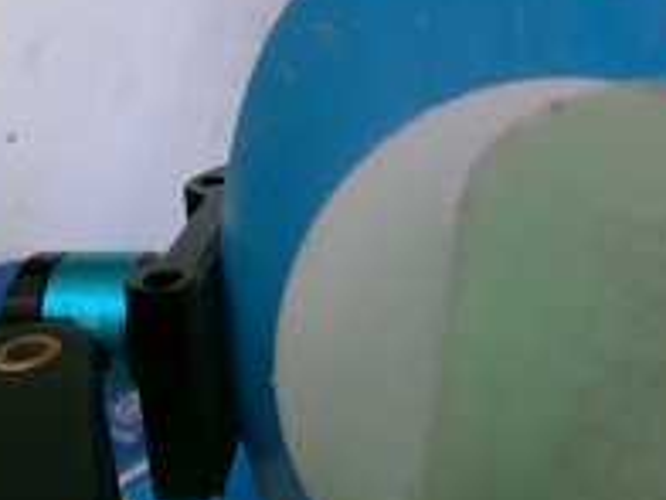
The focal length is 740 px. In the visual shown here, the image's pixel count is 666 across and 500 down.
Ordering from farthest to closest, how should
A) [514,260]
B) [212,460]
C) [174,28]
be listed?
[174,28] → [212,460] → [514,260]

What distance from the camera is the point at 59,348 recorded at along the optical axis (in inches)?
3.14

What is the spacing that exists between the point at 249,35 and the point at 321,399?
0.33m

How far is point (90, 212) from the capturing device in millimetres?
402

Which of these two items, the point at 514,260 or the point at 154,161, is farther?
the point at 154,161

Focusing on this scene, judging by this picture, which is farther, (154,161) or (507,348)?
(154,161)

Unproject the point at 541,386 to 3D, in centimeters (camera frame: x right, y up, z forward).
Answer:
(1.7, -1.1, 6.0)

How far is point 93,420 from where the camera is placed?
0.07 m

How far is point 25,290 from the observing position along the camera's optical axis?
9.2 cm

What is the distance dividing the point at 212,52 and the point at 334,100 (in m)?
0.32

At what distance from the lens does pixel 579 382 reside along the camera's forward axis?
59 millimetres

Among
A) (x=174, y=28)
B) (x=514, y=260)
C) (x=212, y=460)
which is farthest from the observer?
(x=174, y=28)

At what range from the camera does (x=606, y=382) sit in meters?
0.06

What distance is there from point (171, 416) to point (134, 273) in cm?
1.7

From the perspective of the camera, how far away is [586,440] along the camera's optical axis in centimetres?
6.0

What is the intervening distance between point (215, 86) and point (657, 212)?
0.34 metres

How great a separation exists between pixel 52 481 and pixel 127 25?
35.6 cm

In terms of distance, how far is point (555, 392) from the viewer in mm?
60

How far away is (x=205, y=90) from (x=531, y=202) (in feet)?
1.12

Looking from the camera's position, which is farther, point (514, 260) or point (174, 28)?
point (174, 28)

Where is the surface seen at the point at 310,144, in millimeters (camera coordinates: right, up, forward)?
(-2, 11, 80)

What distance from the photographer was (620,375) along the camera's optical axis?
5.9 centimetres

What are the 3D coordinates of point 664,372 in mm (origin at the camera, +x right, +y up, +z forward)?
(27, -10, 59)
